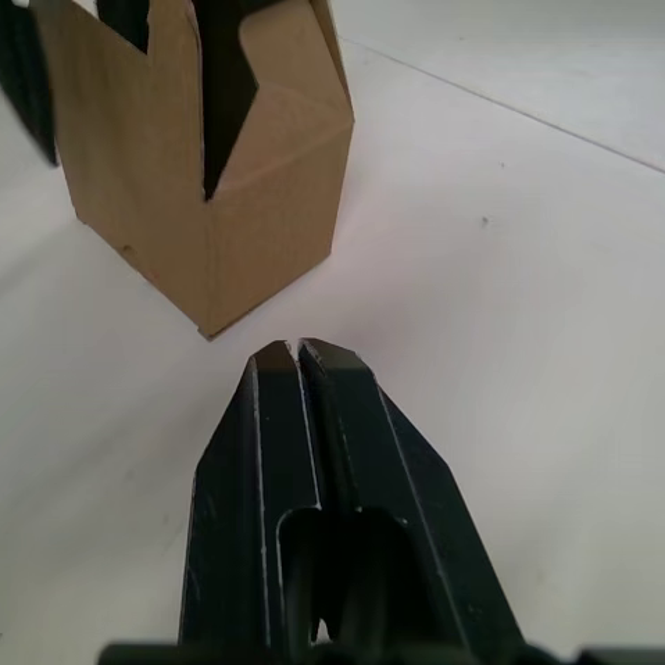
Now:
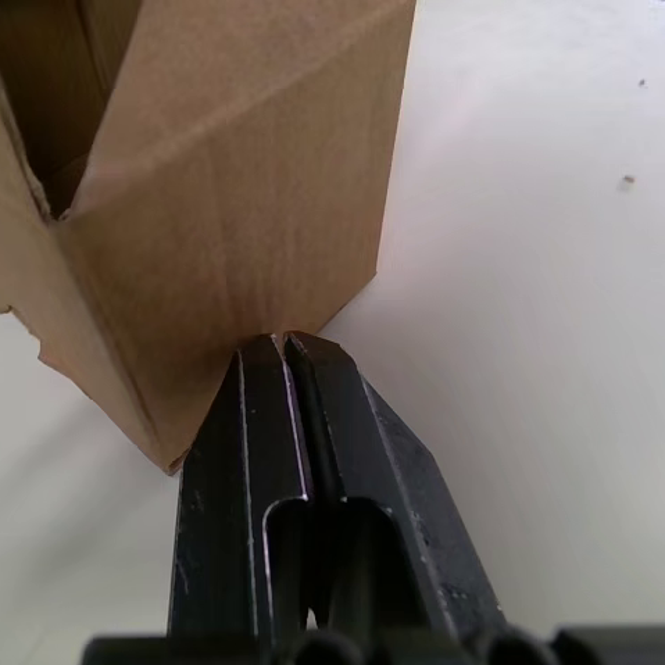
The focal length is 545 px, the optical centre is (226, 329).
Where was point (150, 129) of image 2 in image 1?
[257, 186]
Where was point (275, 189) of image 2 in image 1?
[295, 210]
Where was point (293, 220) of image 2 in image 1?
[300, 224]
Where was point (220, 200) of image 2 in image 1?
[276, 214]
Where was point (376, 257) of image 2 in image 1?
[334, 249]
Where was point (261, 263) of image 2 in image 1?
[285, 242]
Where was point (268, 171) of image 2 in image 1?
[294, 203]
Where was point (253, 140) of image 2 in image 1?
[290, 191]
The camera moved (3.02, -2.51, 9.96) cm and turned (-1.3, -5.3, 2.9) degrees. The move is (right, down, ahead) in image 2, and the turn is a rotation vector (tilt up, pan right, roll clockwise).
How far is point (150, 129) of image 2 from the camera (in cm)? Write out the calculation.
In image 1: (257, 186)
Lens distortion: small
Without the rotation = (257, 186) rotated by (1.3, 5.3, -2.9) degrees = (301, 169)
Shift in x = 301 - 150 = 151 px
Pixels from centre = 301 - 226 = 75 px
Depth = (focal length × move right - pixels from centre × move ahead) / shift = (545 × 3.02 - 75 × 9.96) / 151 = (1645.9 - 747) / 151 = 898.9 / 151 = 6.0 cm
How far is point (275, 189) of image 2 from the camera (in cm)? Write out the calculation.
In image 1: (295, 210)
Lens distortion: small
Without the rotation = (295, 210) rotated by (1.3, 5.3, -2.9) degrees = (341, 190)
Shift in x = 341 - 275 = 66 px
Pixels from centre = 341 - 226 = 115 px
Depth = (focal length × move right - pixels from centre × move ahead) / shift = (545 × 3.02 - 115 × 9.96) / 66 = (1645.9 - 1145.4) / 66 = 500.5 / 66 = 7.6 cm
